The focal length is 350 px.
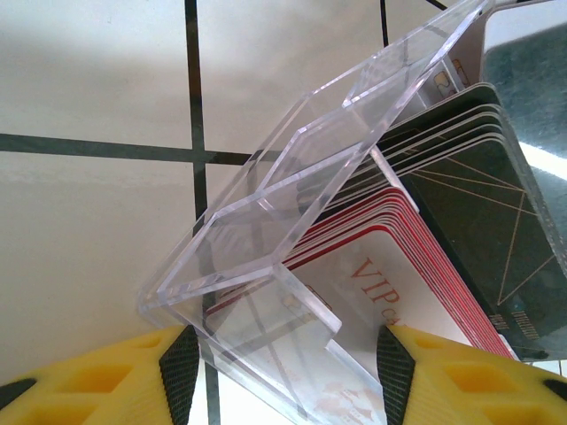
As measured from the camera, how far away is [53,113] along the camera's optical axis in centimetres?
8.5

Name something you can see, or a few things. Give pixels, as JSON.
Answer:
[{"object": "clear box", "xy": [266, 221]}]

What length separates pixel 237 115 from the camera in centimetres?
11.7

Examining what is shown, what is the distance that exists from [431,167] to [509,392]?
4.7 cm

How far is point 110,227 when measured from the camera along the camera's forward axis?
9.1 centimetres

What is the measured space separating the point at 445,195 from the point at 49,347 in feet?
0.332

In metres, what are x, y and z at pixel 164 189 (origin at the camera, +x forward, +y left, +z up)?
(0.100, 0.034, 0.007)

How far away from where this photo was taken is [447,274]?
0.280 ft

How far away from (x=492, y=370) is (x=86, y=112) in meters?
0.110

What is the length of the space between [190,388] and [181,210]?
49 mm

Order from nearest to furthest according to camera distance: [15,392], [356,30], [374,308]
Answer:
[15,392], [374,308], [356,30]

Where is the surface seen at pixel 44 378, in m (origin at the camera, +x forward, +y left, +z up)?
(0.066, 0.045, -0.031)

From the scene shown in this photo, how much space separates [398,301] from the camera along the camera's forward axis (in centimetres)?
8.3

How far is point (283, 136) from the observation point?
0.127 meters

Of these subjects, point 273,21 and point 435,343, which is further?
point 273,21

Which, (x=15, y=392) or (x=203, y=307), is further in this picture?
(x=203, y=307)

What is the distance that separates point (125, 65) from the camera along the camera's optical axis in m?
0.096

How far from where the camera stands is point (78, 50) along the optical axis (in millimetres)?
89
